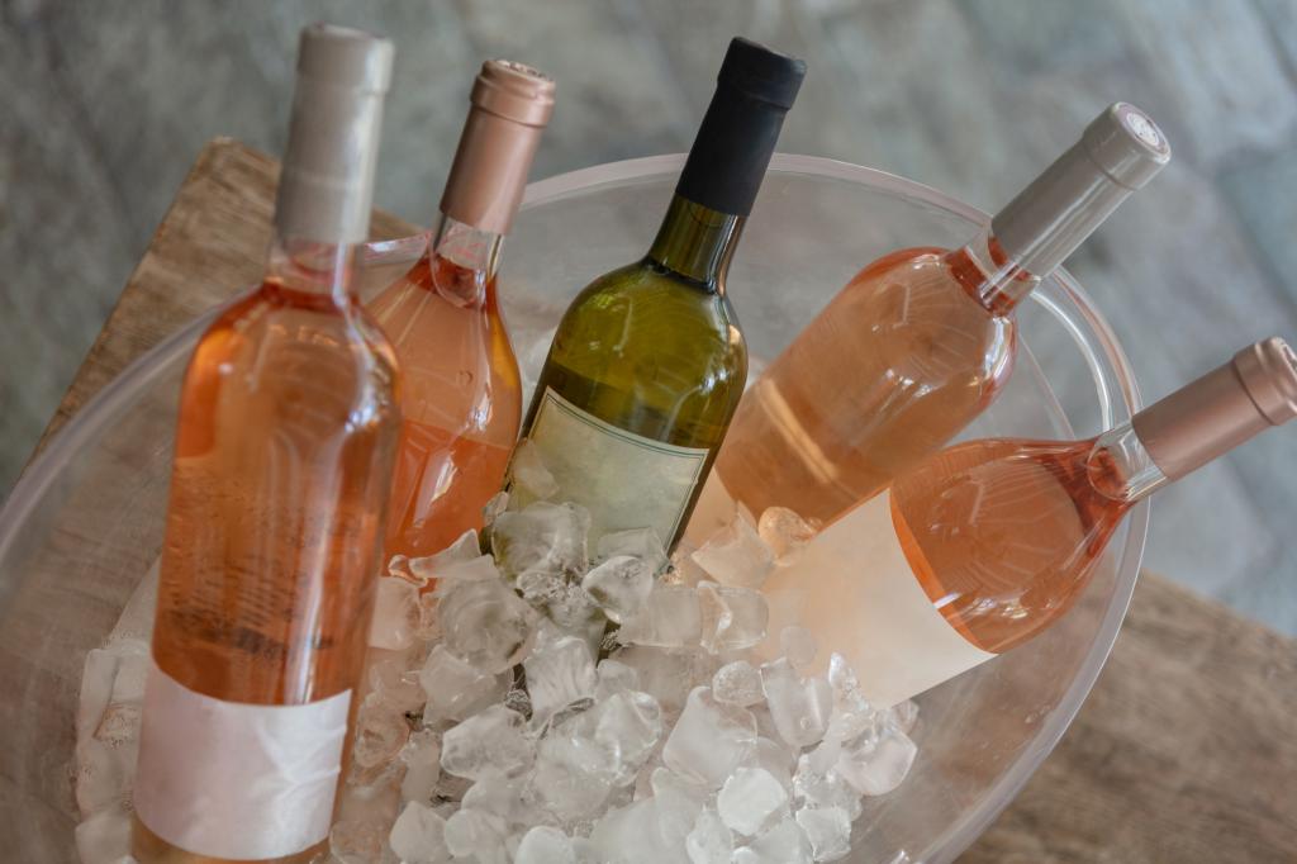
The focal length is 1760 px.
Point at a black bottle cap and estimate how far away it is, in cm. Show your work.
Pixel: (741, 127)
Edges: (708, 208), (770, 51)
Size in pixels = sqrt((770 - 708)^2 + (208 - 51)^2) = 169 px
Actual size: about 5.9 cm
Distance = focal length * actual size / size in pixels = 1760 * 5.9 / 169 = 61.4 cm
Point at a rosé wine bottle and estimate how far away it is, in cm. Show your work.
Pixel: (464, 324)
Edges: (424, 554), (506, 63)
Size in pixels = sqrt((506 - 424)^2 + (554 - 63)^2) = 498 px
Actual size: about 18.5 cm
Distance = focal length * actual size / size in pixels = 1760 * 18.5 / 498 = 65.4 cm
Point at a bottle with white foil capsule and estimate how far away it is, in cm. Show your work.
Pixel: (915, 343)
Edges: (697, 542), (1155, 126)
Size in pixels = sqrt((1155 - 697)^2 + (542 - 126)^2) = 619 px
Actual size: about 24.9 cm
Distance = focal length * actual size / size in pixels = 1760 * 24.9 / 619 = 70.8 cm
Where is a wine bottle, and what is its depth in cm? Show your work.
Pixel: (275, 504)
Edges: (223, 855), (346, 32)
Size in pixels = sqrt((346 - 223)^2 + (855 - 32)^2) = 832 px
Actual size: about 25.3 cm
Distance = focal length * actual size / size in pixels = 1760 * 25.3 / 832 = 53.5 cm
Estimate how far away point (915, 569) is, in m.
0.670
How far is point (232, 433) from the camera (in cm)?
52.3
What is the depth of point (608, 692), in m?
0.630
